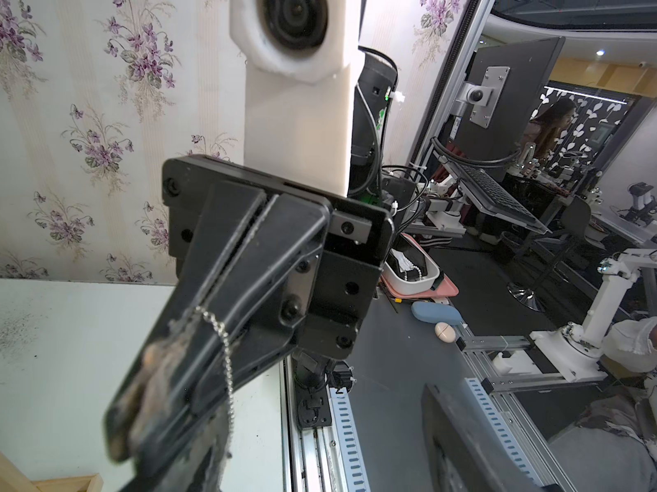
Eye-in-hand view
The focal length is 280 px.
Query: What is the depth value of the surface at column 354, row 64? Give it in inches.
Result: From the lens, the surface at column 354, row 64 is about 3.9 in away.
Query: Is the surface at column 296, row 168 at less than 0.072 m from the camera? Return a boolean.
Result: False
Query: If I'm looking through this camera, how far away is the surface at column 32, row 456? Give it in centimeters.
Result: In camera coordinates, the surface at column 32, row 456 has a depth of 42.4 cm.
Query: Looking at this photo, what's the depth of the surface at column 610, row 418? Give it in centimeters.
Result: Measured from the camera, the surface at column 610, row 418 is 72.8 cm away.
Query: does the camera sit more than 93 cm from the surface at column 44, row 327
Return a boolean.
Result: False
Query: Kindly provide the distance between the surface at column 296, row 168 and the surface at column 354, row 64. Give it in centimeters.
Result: As the crow flies, the surface at column 296, row 168 to the surface at column 354, row 64 is 4.7 cm.
